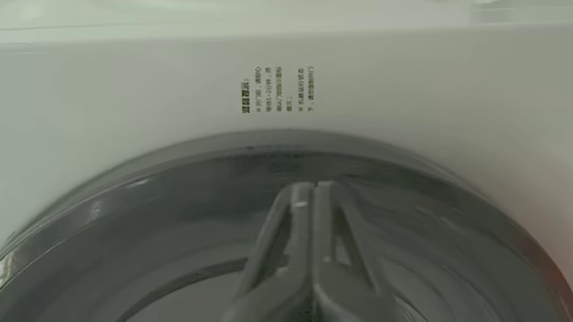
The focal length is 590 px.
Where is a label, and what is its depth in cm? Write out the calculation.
Location: (277, 90)
Endpoints: (240, 89), (317, 89)
Size in pixels = 317 − 240 = 77 px
Actual size ≈ 4.9 cm
Distance = focal length × actual size / size in pixels = 590 × 4.9 / 77 = 37.5 cm
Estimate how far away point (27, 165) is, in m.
0.370
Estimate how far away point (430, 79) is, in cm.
38.8
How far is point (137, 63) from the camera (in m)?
0.359
